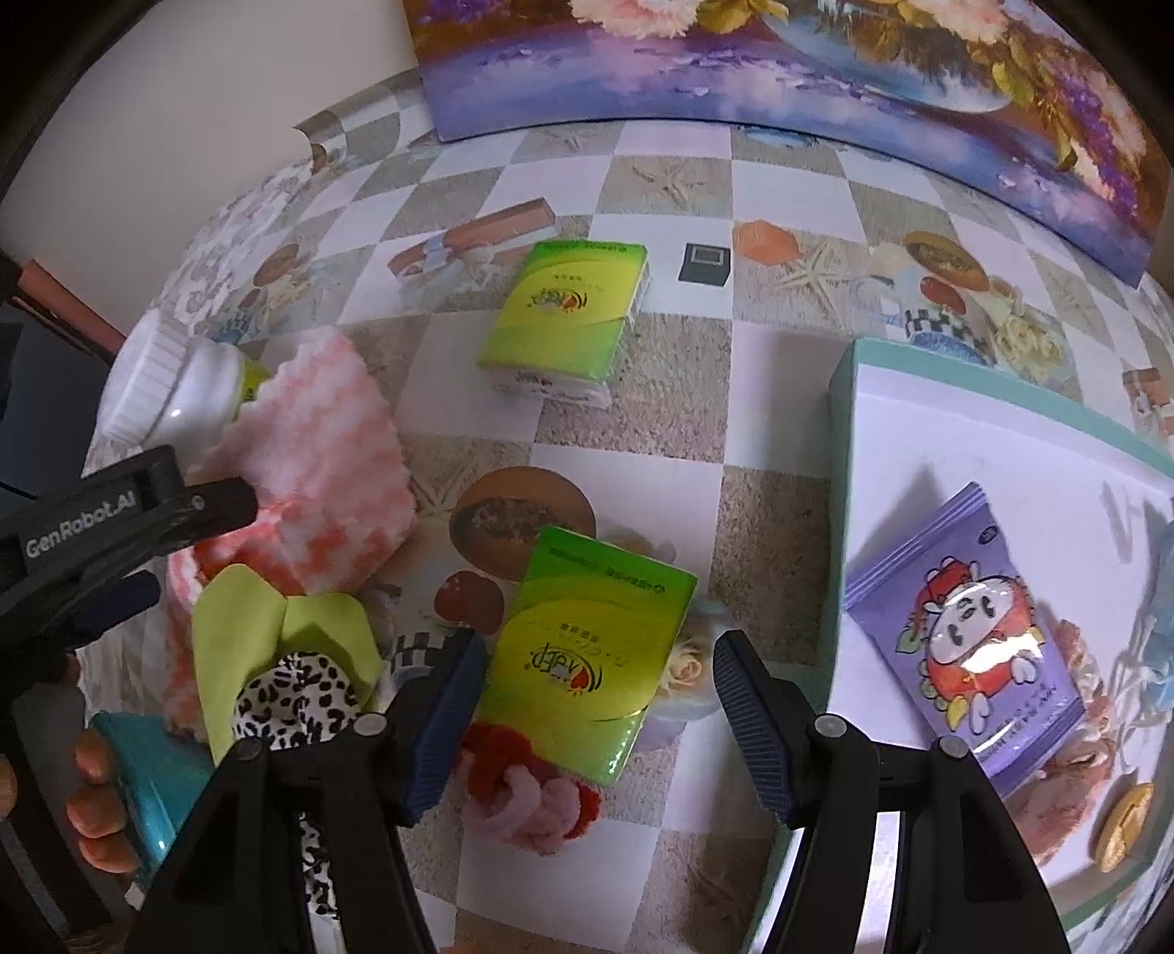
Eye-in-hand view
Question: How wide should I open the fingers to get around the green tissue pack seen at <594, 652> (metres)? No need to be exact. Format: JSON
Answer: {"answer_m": 0.05}

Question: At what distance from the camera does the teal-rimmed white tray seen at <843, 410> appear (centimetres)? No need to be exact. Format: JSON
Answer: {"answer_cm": 12}

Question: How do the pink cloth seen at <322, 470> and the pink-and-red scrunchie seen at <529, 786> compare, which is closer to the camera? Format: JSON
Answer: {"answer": "pink-and-red scrunchie"}

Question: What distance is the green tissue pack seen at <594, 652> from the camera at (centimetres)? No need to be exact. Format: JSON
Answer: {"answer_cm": 12}

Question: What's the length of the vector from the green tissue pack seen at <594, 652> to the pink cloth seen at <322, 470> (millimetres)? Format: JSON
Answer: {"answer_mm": 131}

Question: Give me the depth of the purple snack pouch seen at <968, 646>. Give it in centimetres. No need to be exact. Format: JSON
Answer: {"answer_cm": 10}

